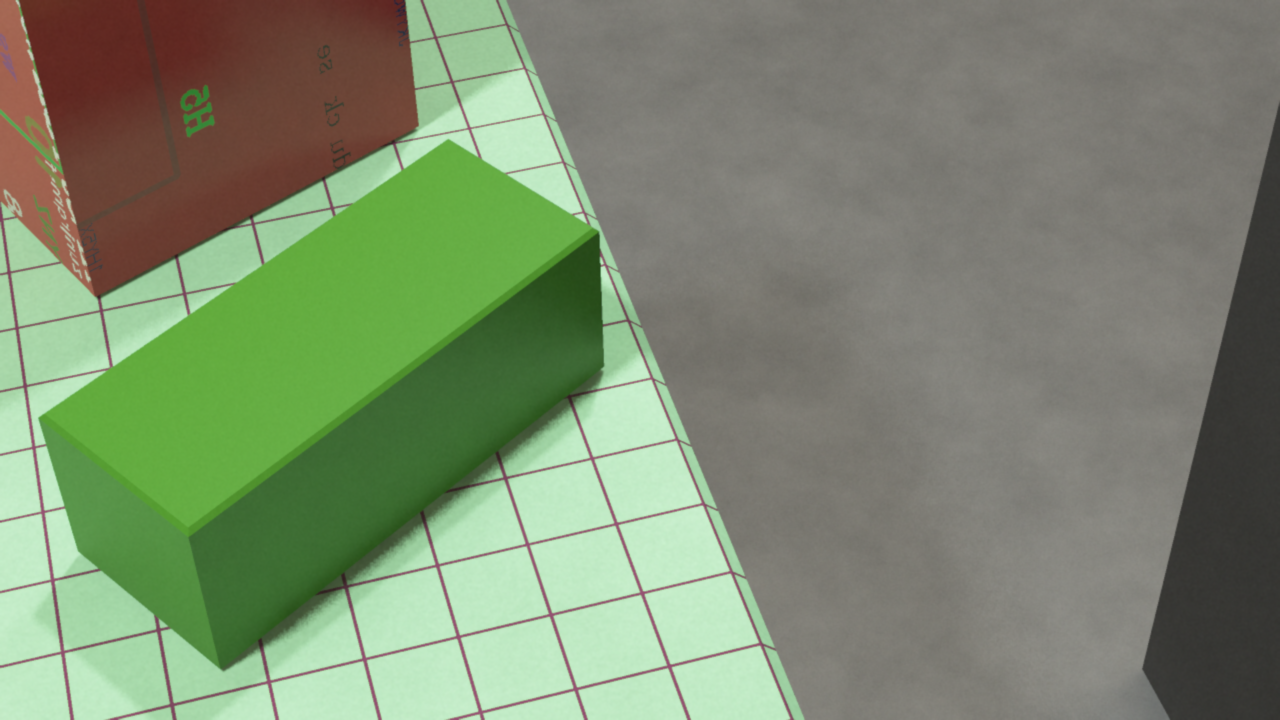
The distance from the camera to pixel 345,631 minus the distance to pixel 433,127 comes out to -0.070 metres.
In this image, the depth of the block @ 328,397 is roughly 0.284 metres.
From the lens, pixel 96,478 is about 0.281 metres away.
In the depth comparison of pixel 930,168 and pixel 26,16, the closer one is pixel 26,16.
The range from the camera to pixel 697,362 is 1.267 metres.
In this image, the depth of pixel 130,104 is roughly 0.320 metres.
